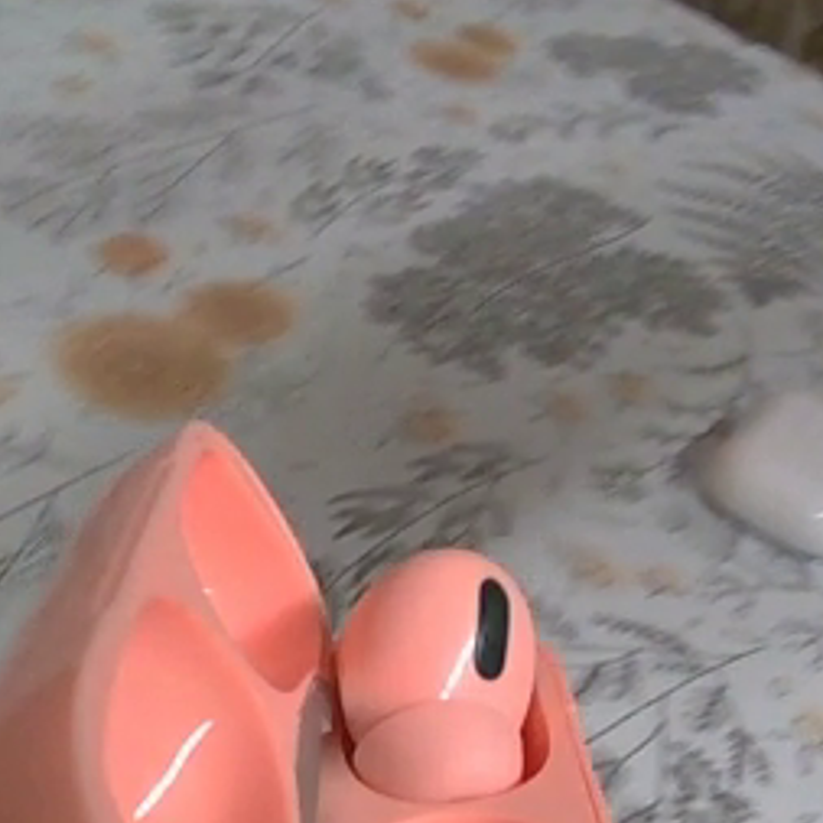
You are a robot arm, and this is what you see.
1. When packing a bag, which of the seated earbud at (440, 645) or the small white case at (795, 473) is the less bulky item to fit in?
the seated earbud
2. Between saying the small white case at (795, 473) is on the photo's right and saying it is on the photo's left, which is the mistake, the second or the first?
the second
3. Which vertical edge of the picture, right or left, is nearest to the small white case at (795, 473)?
right
